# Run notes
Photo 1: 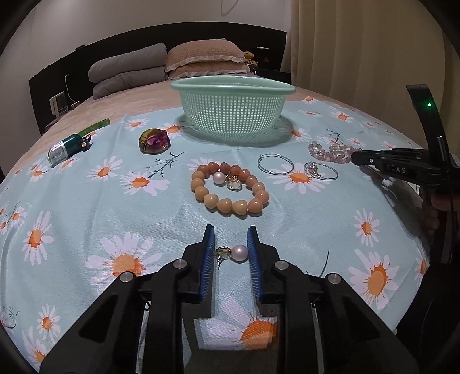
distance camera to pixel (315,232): 13 cm.
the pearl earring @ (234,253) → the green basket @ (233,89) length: 17 cm.
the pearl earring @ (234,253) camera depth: 11 cm.
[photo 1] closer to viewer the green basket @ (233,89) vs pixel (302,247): Pixel (302,247).
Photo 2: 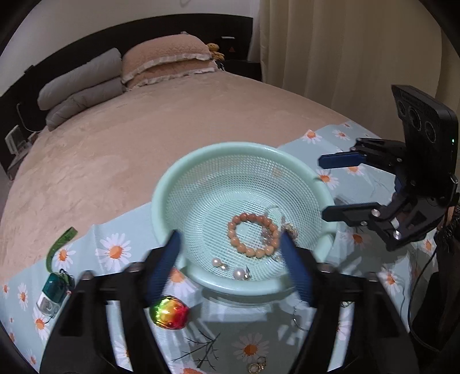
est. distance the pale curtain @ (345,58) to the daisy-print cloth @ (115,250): 140 cm.
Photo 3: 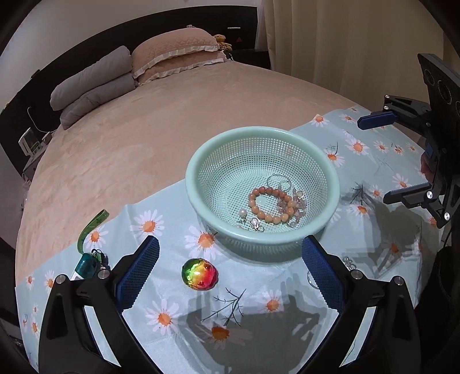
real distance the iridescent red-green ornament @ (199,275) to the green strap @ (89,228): 24 cm.
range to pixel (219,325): 17 cm.
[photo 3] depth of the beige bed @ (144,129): 48 cm.
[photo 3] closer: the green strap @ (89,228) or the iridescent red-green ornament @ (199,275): The iridescent red-green ornament.
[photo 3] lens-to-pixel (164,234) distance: 25 cm.
